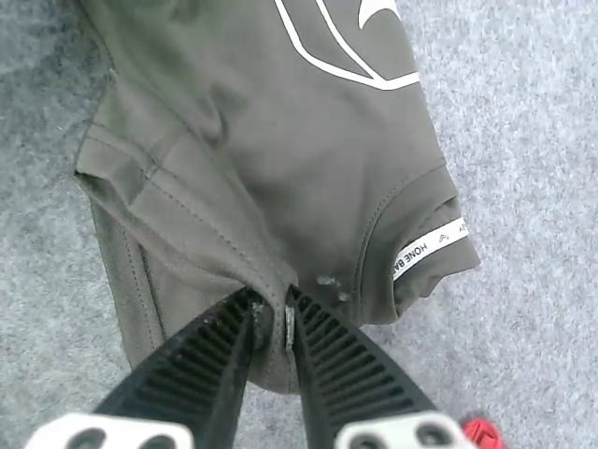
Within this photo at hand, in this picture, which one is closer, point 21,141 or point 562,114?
point 21,141

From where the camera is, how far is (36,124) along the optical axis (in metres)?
0.181

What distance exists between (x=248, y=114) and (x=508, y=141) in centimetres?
18.6

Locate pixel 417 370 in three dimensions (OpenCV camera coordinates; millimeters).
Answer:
(68, 91, 263)

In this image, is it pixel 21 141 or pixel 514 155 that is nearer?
pixel 21 141

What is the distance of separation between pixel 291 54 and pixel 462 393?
235mm

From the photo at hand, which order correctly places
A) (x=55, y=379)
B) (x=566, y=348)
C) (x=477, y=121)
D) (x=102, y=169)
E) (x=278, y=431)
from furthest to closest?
(x=566, y=348), (x=477, y=121), (x=278, y=431), (x=55, y=379), (x=102, y=169)

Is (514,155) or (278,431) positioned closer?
(278,431)

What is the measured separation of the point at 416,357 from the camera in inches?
10.32

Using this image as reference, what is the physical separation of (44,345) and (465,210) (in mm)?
239

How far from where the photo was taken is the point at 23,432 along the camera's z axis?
18.8 centimetres

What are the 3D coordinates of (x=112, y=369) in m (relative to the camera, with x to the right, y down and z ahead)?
(-0.092, 0.068, 0.200)

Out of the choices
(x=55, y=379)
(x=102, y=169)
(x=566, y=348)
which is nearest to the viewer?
(x=102, y=169)

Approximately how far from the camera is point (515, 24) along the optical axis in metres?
0.268

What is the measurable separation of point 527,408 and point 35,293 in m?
0.315

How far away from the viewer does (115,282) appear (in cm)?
18.6

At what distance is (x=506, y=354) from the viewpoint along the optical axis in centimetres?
28.8

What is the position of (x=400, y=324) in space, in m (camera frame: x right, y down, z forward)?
(0.056, 0.060, 0.256)

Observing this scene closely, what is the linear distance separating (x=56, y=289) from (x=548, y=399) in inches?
12.81

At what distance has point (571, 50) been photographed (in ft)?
0.943

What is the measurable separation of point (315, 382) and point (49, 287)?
5.88 inches

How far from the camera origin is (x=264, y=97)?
0.170 m

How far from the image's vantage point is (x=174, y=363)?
9.3cm
